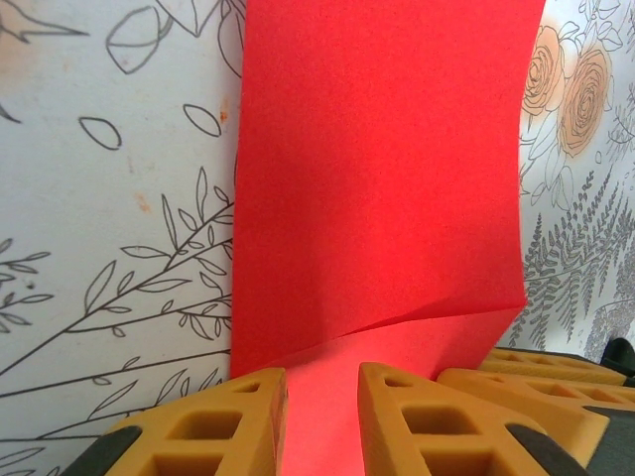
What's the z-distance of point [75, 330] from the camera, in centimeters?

The camera is 6.3 cm from point [75, 330].

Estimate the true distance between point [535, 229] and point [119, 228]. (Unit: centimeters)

It's about 15.0 cm.

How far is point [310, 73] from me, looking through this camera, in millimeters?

Its depth is about 75 mm.

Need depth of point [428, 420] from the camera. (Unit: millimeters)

Estimated at 71 mm.

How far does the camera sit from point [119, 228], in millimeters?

I'd say 62 mm.

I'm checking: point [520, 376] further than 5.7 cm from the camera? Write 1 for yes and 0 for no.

1

